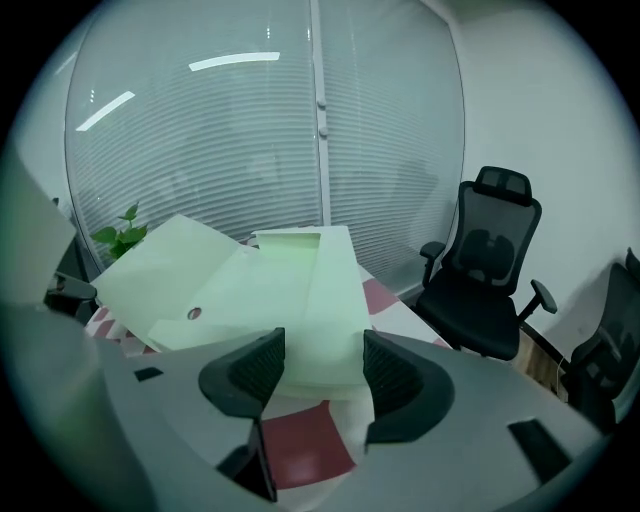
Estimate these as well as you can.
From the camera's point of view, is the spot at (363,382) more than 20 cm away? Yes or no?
no

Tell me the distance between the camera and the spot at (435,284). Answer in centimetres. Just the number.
67.5

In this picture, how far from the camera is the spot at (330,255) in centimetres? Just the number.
18.4

